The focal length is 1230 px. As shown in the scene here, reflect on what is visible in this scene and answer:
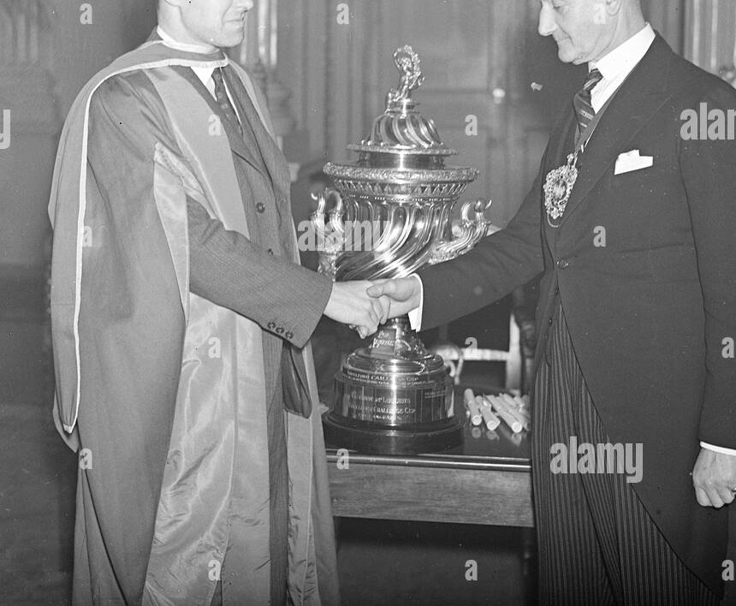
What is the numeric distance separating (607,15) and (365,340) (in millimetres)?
1174

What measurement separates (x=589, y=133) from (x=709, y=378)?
1.83ft

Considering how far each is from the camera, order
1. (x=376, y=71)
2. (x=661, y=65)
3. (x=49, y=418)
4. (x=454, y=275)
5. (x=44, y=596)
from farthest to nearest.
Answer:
(x=376, y=71) → (x=49, y=418) → (x=44, y=596) → (x=454, y=275) → (x=661, y=65)

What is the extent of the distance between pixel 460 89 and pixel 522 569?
3.46 meters

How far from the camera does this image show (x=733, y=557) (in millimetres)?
4025

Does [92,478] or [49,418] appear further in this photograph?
[49,418]

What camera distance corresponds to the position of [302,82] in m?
6.80

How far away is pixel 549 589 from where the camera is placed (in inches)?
104

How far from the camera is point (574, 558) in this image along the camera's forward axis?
260 cm

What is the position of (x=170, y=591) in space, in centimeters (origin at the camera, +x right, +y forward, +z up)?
(-41, 252, -59)

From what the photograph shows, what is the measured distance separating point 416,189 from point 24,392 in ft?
10.0

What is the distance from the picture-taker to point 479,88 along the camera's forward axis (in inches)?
266

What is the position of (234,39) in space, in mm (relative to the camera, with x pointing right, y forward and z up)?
(-286, 2599, 561)

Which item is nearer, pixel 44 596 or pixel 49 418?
pixel 44 596

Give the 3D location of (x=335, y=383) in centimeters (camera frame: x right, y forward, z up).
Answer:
(-8, 319, -21)

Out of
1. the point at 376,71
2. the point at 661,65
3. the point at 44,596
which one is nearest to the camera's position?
the point at 661,65

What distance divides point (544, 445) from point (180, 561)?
31.3 inches

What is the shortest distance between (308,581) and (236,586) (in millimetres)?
230

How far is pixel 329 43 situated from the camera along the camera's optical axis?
265 inches

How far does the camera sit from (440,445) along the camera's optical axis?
298 cm

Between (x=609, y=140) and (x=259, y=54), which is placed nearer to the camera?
(x=609, y=140)

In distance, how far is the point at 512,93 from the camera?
265 inches

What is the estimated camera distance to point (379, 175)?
2.97m
